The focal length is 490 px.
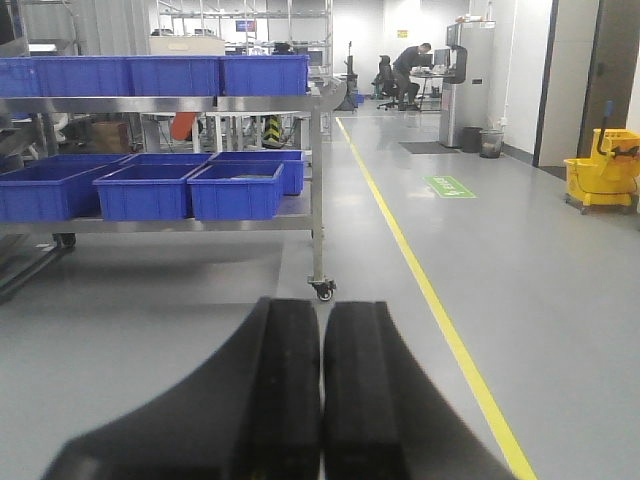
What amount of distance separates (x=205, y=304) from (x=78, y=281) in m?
0.712

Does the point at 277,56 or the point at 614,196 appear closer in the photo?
the point at 277,56

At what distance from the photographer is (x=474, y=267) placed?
2475 millimetres

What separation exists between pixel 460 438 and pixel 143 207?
2.026 meters

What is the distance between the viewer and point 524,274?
2399 millimetres

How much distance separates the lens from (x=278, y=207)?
2171 millimetres

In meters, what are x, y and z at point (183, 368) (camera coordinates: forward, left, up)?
(1.689, 0.425, -0.513)

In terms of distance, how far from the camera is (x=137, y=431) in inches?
2.46

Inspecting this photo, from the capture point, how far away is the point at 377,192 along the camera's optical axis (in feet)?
12.701

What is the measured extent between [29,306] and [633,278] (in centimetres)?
273.2

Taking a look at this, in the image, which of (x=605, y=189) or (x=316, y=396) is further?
(x=605, y=189)

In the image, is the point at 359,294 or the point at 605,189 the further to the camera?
the point at 605,189

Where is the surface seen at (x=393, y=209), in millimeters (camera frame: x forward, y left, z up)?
(3450, -595, 60)

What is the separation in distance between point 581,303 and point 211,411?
236.8 cm

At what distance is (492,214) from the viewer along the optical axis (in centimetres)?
329.8

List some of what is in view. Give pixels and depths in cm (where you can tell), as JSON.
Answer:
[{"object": "distant desk", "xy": [425, 75]}, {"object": "cart", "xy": [316, 150], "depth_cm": 196.6}]

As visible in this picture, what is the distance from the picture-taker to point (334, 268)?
248.3 cm

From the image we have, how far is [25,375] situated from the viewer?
1.665 meters
